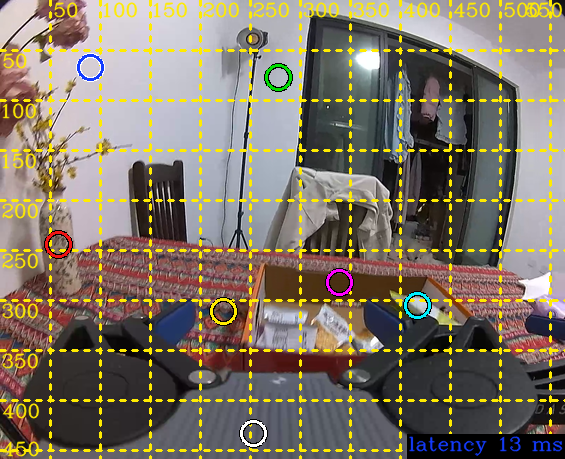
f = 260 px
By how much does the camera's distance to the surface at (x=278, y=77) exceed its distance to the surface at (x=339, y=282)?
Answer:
by 1239 mm
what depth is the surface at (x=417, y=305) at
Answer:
About 333 mm from the camera.
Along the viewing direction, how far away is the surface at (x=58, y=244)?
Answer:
Its depth is about 335 mm.
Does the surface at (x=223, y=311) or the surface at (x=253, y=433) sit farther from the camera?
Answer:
The surface at (x=223, y=311).
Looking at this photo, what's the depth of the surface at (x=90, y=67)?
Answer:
Its depth is about 442 mm.
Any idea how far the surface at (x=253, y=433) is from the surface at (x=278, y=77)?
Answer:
Estimated: 2052 mm.
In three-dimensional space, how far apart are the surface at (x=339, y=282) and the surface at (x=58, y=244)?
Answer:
I get 508 mm.
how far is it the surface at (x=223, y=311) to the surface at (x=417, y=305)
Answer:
Approximately 303 mm.
